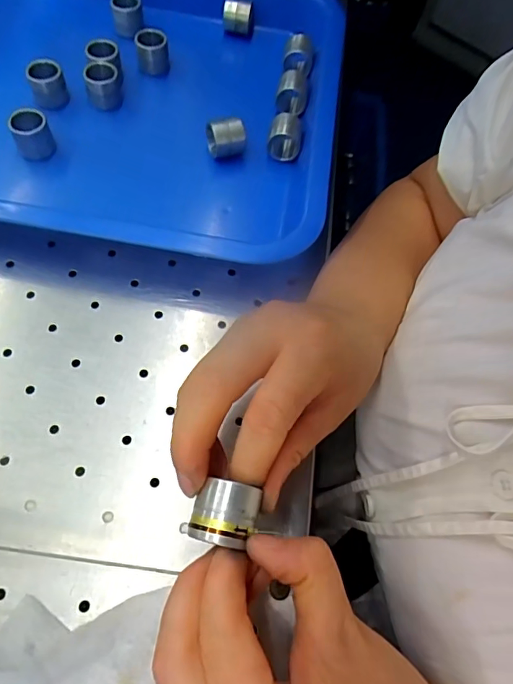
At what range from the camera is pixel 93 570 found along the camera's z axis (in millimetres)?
232

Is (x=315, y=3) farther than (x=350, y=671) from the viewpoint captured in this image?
Yes

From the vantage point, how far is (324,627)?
16.1cm

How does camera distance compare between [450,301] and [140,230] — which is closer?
[450,301]

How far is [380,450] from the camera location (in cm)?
24.7

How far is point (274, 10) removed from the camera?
42.2cm

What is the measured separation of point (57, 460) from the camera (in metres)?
0.253

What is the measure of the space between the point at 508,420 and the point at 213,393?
0.124 metres

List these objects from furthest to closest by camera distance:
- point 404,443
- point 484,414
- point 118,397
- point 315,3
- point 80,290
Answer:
point 315,3 → point 80,290 → point 118,397 → point 404,443 → point 484,414

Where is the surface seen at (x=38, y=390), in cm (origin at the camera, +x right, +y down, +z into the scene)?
(-12.3, 2.7, 26.8)

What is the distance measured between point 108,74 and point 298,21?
179 millimetres

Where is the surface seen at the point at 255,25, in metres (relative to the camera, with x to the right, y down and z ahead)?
(-0.001, -0.285, 0.427)

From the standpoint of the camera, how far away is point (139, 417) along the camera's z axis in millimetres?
266

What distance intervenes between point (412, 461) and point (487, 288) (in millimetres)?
89

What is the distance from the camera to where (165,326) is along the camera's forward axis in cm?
29.4

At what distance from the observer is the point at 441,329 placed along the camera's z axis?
0.231 meters

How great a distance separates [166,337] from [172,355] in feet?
0.043

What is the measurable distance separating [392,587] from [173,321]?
0.187 metres

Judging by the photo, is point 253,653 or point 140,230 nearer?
point 253,653

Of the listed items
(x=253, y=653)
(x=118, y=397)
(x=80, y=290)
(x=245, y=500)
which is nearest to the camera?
(x=253, y=653)

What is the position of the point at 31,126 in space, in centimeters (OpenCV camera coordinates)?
(-15.4, -14.7, 32.4)

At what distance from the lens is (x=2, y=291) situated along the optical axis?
0.292 meters

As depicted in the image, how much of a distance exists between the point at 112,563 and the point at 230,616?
3.91 inches
